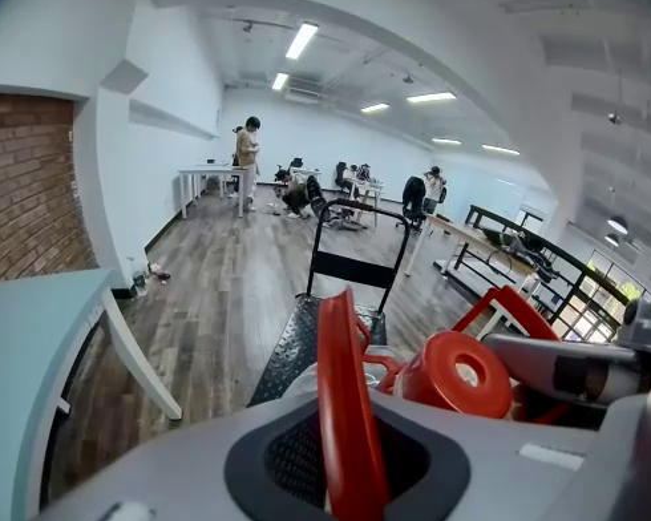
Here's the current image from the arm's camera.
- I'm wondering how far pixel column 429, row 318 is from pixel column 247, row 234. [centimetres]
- 231.8 cm
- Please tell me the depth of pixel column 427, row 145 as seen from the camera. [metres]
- 6.225 m
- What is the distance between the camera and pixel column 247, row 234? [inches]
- 100.1 in
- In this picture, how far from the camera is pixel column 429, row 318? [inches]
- 61.5 in
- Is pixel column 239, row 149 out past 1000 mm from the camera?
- Yes
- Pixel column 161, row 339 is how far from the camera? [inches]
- 37.6 in
